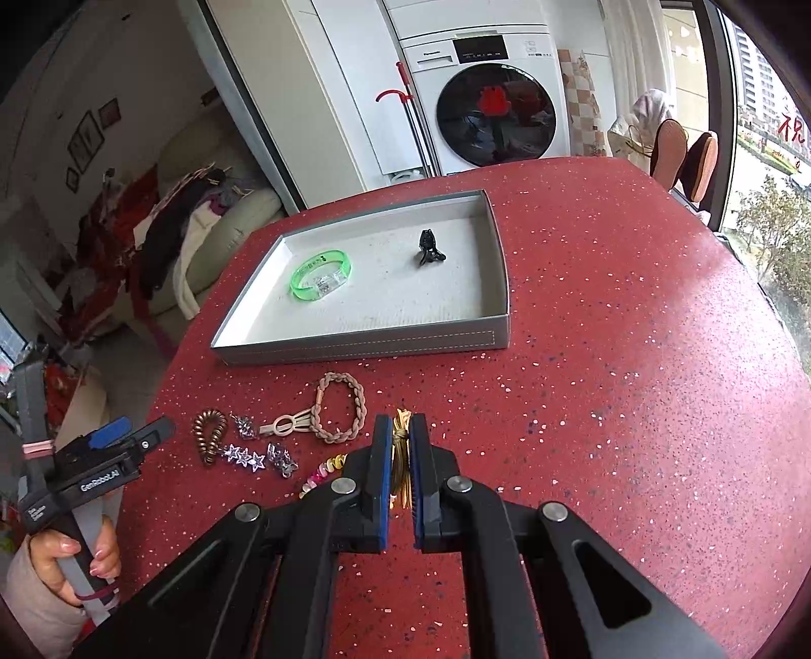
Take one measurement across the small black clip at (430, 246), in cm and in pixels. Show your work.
Real size ~ 3.3 cm
Edges: (427, 229), (433, 261)
Size in the image = sqrt((433 - 427)**2 + (261 - 229)**2) = 33 px
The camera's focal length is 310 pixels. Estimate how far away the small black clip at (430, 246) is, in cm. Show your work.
Depth = focal length * real size / size in the image = 310 * 3.3 / 33 = 31.0 cm
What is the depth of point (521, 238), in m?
0.301
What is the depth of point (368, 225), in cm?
38.1
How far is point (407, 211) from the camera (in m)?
0.358
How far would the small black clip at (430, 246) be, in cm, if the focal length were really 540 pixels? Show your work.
Depth = focal length * real size / size in the image = 540 * 3.3 / 33 = 54.0 cm
